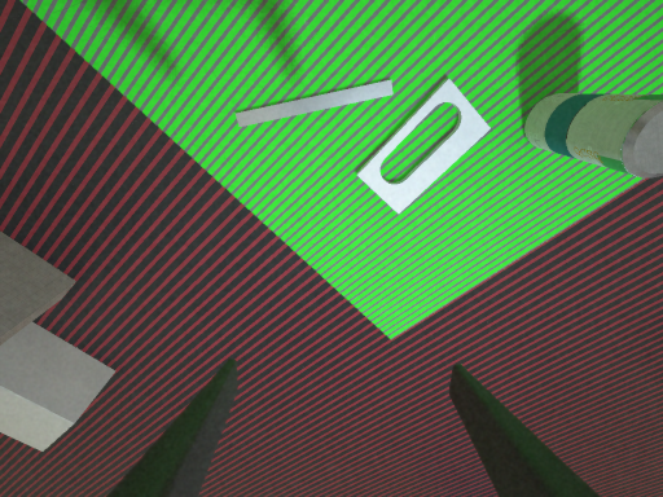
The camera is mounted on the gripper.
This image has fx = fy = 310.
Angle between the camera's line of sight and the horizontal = 63°
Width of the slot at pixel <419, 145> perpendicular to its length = 3.4 cm
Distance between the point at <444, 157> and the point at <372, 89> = 10.4 cm
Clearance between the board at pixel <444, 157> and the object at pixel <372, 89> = 2.9 cm
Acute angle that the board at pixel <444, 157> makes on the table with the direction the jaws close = 50°
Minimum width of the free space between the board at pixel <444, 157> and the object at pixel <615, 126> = 3.6 cm
